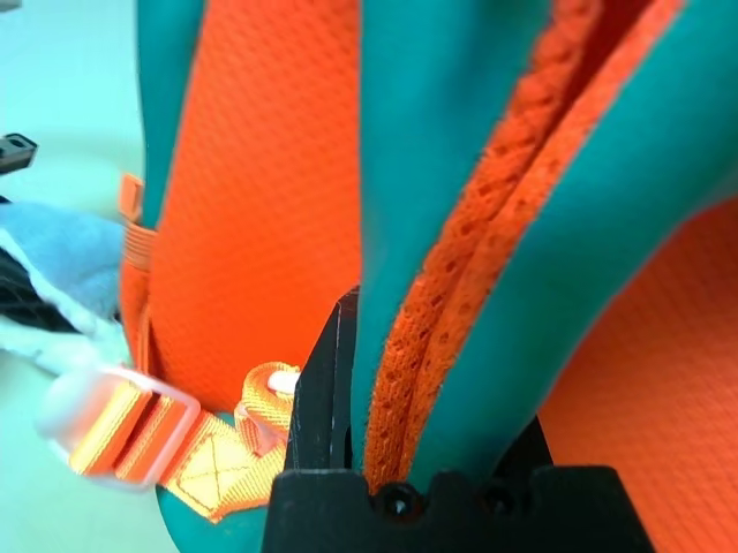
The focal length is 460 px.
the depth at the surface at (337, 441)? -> Approximately 75 millimeters.
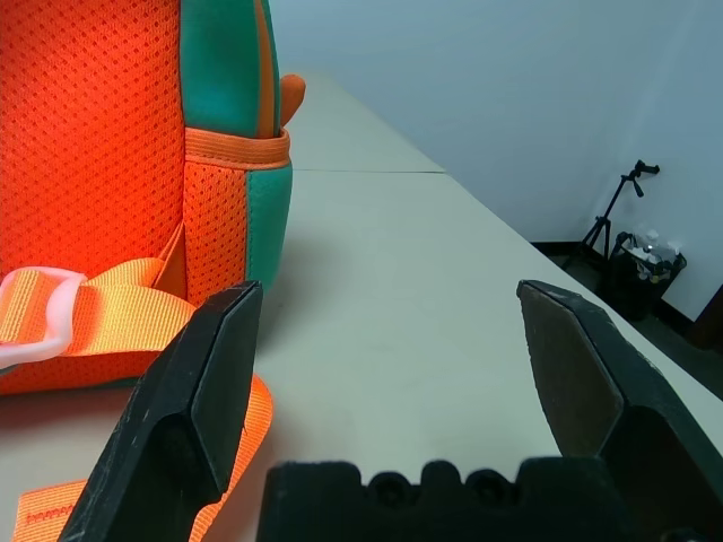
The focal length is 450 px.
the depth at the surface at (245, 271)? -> Approximately 192 millimeters.
